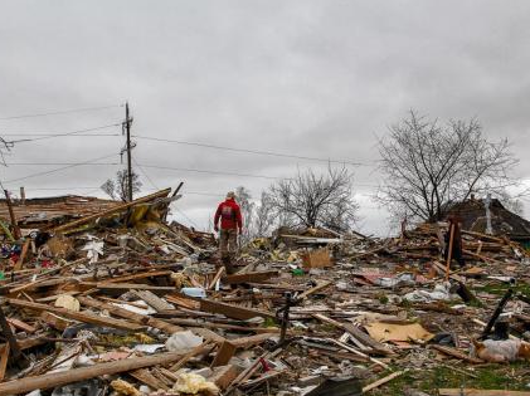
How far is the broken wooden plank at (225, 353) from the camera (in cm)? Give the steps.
Endpoints: (228, 340), (216, 367)
Real span ≈ 31.7 cm
Apparent span = sqrt((228 - 216)^2 + (367 - 340)^2) = 30 px
Focal length ≈ 500 px
Distance = focal length * real span / apparent span = 500 * 31.7 / 30 = 528.3 cm
